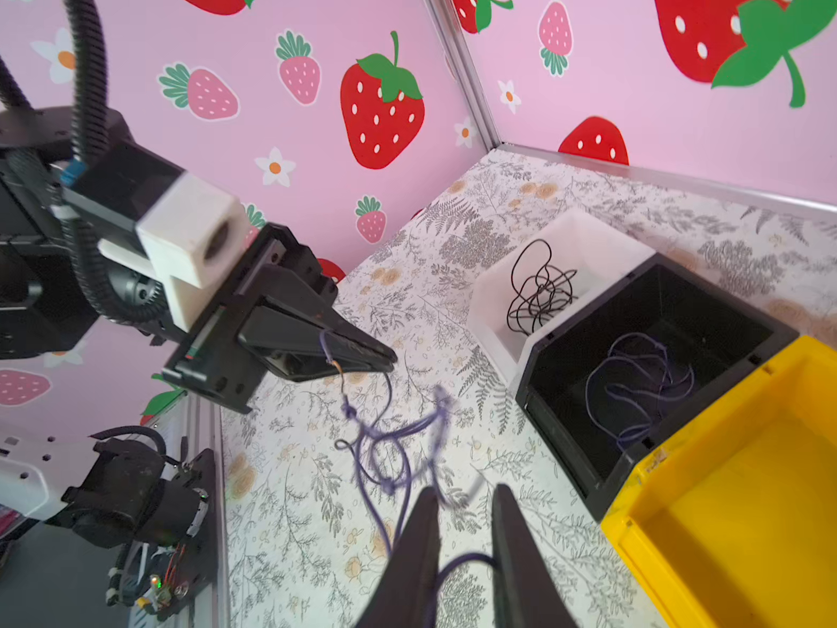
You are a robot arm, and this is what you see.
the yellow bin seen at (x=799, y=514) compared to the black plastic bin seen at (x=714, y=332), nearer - the yellow bin
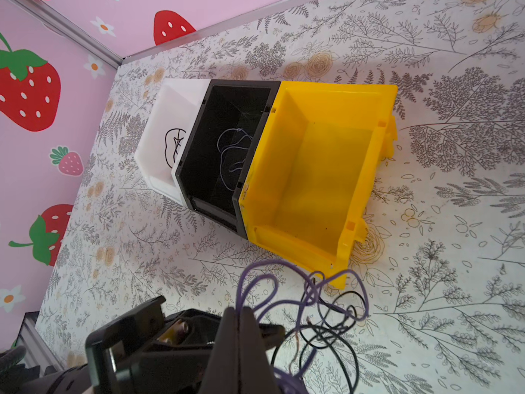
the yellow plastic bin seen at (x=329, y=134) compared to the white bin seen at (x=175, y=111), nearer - the yellow plastic bin
